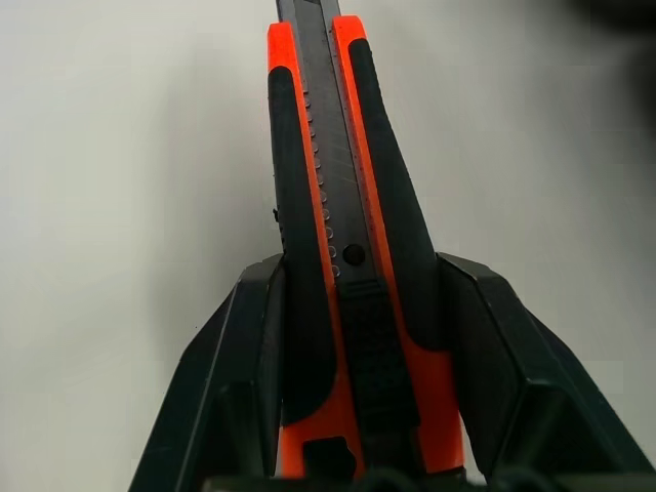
<question>Not the pixel distance, the real one: how far is the utility knife at pixel x=343, y=235 from the spot at x=301, y=256, in m? Digits only.</question>
<answer>0.01</answer>
<question>What's the range from the camera to the utility knife at pixel x=343, y=235, in m? Digits only.</question>
<answer>0.09</answer>
<question>distance from camera to the spot at x=300, y=57, in m? Digits only.</question>
<answer>0.11</answer>
<question>What's the distance from my viewpoint to the spot at x=388, y=356, in m? Digits only.</question>
<answer>0.08</answer>
<question>Estimate how far from the lens the spot at x=301, y=256 is. Report lengths in m. Digits only.</question>
<answer>0.09</answer>
<question>I want to know how far the spot at x=344, y=443 is from the camera. Report lengths in m. Digits only.</question>
<answer>0.08</answer>
